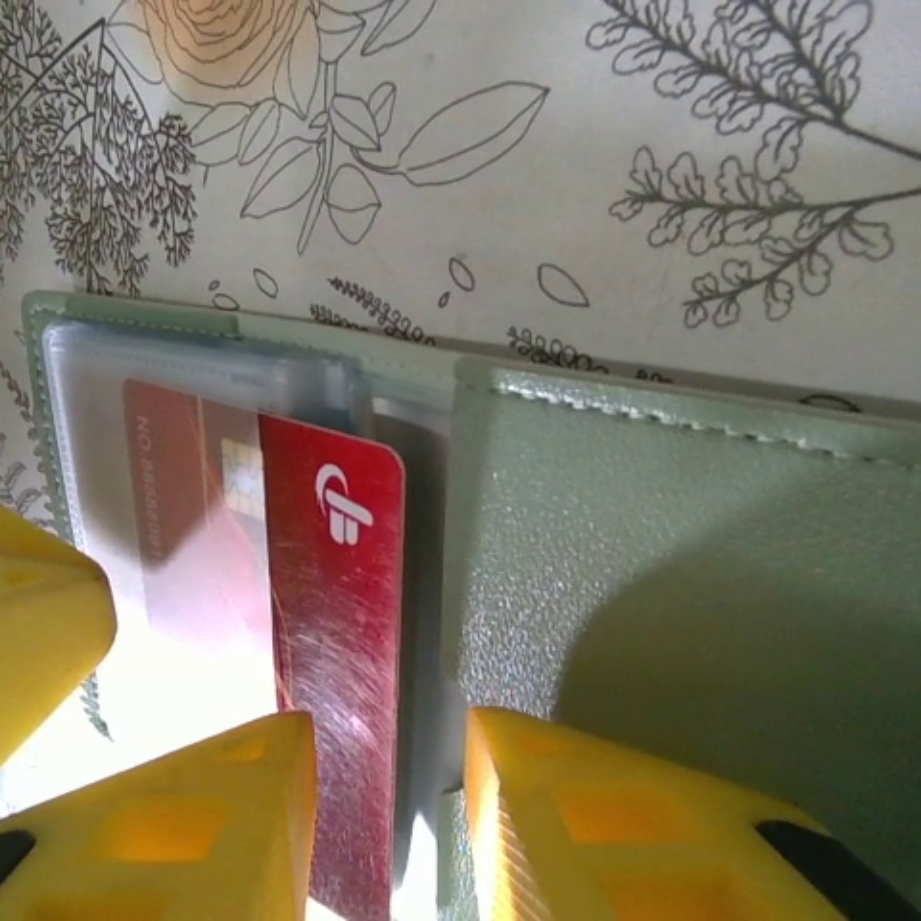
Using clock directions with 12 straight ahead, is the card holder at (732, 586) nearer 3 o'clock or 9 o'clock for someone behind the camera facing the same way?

3 o'clock

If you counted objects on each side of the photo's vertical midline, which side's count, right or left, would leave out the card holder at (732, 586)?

left

